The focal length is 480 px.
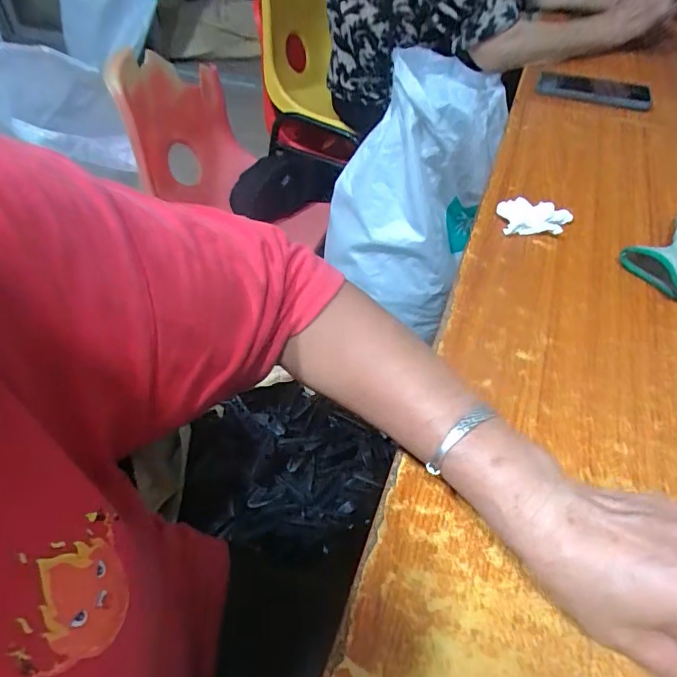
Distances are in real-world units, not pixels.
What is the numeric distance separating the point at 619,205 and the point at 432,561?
479 millimetres

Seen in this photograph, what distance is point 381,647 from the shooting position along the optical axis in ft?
0.86

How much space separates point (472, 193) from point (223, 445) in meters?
0.55

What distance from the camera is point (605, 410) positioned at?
1.212ft

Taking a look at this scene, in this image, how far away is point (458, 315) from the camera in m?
0.42

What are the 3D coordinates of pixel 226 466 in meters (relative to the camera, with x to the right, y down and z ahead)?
(-0.170, 0.195, 0.732)

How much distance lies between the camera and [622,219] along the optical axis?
21.38 inches

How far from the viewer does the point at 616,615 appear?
9.17 inches

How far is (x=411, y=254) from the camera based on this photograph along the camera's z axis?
2.581 feet

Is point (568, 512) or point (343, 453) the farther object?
point (343, 453)

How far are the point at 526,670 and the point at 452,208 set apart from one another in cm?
64.9

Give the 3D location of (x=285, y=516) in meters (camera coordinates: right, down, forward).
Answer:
(-0.074, 0.248, 0.670)

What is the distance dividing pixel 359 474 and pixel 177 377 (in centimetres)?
48.9

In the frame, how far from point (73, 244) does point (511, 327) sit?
343 mm

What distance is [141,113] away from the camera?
944 mm

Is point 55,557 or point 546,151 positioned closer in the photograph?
point 55,557

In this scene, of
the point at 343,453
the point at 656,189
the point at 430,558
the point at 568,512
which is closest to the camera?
the point at 568,512

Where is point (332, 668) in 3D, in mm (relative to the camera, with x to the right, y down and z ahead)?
(-3, 175, 254)

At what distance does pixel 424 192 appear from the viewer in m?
0.76

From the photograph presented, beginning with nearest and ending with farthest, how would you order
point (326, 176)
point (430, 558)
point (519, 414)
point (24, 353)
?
1. point (24, 353)
2. point (430, 558)
3. point (519, 414)
4. point (326, 176)

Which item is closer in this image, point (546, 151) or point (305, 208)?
point (546, 151)

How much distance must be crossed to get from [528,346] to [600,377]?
0.06m

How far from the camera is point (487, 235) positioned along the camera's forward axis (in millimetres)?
505
